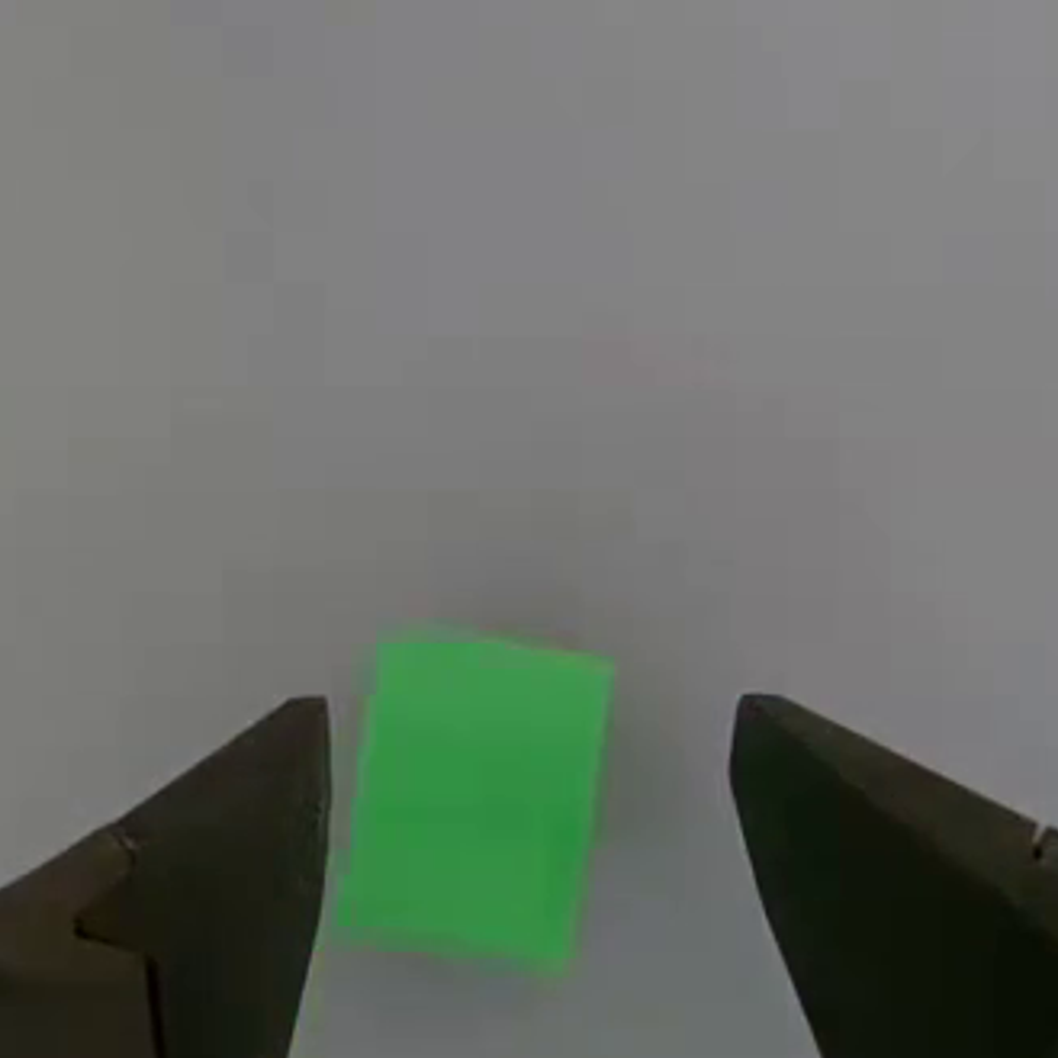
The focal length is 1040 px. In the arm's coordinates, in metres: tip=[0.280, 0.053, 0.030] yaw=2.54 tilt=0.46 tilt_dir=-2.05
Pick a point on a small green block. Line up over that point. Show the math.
Small green block: at (477, 795)
Where the gripper would land: (534, 736)
Gap right in the image ≈ -0.006 m
Gap up in the image ≈ -0.007 m
Image right, in the arm's axes = (cos(yaw), sin(yaw)) = (cos(2.54), sin(2.54)) = (-0.824, 0.566)
Image up, in the arm's axes = (-sin(yaw), cos(yaw)) = (-0.566, -0.824)
Move = gap right × image right + gap up × image up = -0.006 × (-0.824, 0.566) + (-0.007) × (-0.566, -0.824) = (0.009, 0.002) m
New position = tip + move = (0.280, 0.053) + (0.009, 0.002) = (0.289, 0.055) m
Distance to move = √(0.009² + 0.002²) = 0.009 m
Lined up before moving (within 0.02 m)? 0.009 < 0.02, so yes
